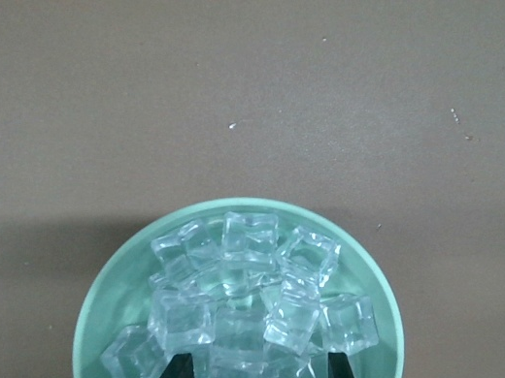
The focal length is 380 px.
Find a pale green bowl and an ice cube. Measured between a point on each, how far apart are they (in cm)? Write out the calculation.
Pale green bowl: at (117, 300), depth ~ 15.6 cm
Ice cube: at (307, 256), depth ~ 16.7 cm
Offset in the image plane ~ 8.2 cm
Depth offset = 16.7 - 15.6 = 1.1 cm
Total distance = sqrt(offset in the image plane**2 + depth offset**2) = sqrt(8.2**2 + 1.1**2) = 8.3 cm
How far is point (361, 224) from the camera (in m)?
0.20
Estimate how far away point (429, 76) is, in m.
0.20
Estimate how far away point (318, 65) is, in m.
0.19
